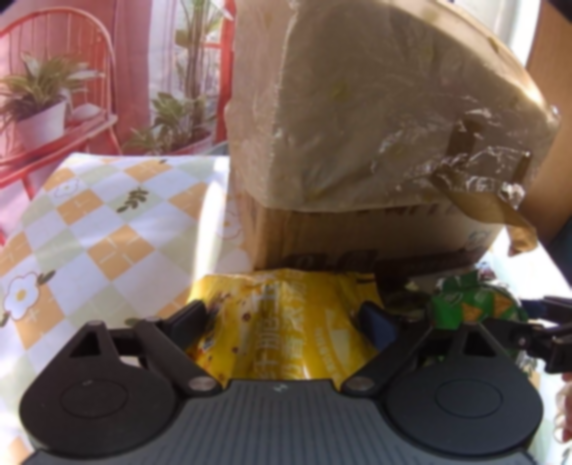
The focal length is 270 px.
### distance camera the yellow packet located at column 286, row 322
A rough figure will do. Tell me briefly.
0.12 metres or so.

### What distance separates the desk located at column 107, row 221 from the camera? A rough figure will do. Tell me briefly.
0.25 metres, roughly.

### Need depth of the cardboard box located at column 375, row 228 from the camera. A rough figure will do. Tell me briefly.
0.18 metres or so.

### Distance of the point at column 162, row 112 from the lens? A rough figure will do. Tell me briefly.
The point at column 162, row 112 sits about 0.68 metres away.

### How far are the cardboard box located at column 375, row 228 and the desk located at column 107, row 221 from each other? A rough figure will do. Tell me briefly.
Just about 0.26 metres.

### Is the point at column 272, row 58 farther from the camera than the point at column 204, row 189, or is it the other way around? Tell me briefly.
I think the point at column 204, row 189.

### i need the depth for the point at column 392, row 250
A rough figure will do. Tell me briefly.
0.20 metres.

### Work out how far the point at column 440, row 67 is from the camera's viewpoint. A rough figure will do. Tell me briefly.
About 0.09 metres.

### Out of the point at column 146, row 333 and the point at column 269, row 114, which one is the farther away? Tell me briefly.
The point at column 269, row 114, I'd say.

